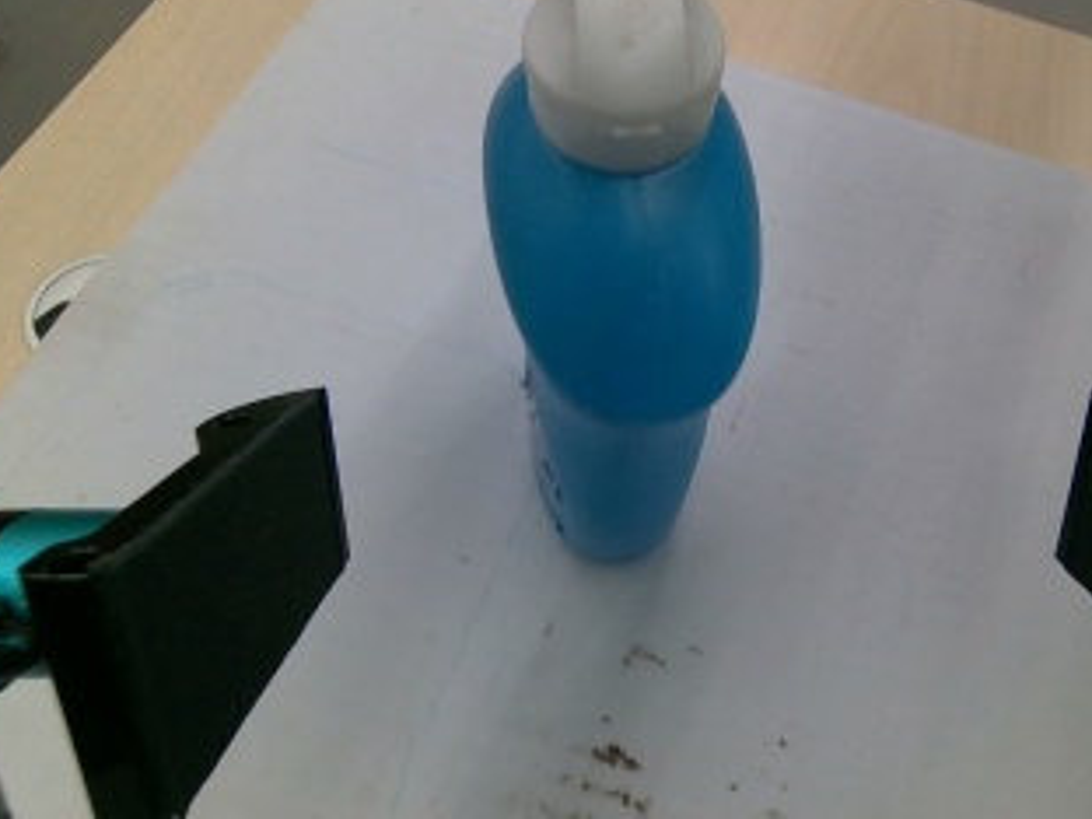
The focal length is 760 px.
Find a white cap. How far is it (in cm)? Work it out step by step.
Location: (624, 43)
Edge pixels: (530, 75), (719, 75)
Apparent size = 719 - 530 = 189 px
Actual size ≈ 2.9 cm
Depth = focal length * actual size / apparent size = 760 * 2.9 / 189 = 11.7 cm
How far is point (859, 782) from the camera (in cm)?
25.1
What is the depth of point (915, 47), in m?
0.409
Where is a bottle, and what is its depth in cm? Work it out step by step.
Location: (621, 187)
Edge pixels: (504, 288), (758, 238)
Apparent size = sqrt((758 - 504)^2 + (288 - 238)^2) = 259 px
Actual size ≈ 4.8 cm
Depth = focal length * actual size / apparent size = 760 * 4.8 / 259 = 14.1 cm
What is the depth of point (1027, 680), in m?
0.266
